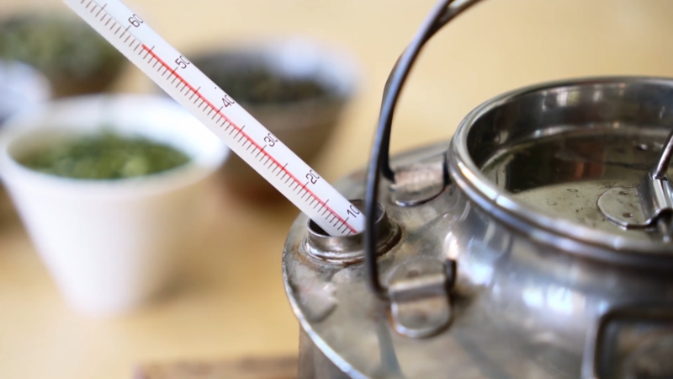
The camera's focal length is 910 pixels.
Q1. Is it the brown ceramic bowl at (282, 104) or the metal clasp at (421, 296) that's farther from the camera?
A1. brown ceramic bowl

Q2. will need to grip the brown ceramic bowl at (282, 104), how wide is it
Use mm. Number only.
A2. 77

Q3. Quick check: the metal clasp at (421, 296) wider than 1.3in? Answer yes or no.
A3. no

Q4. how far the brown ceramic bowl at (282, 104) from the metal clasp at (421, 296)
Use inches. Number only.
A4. 9.0

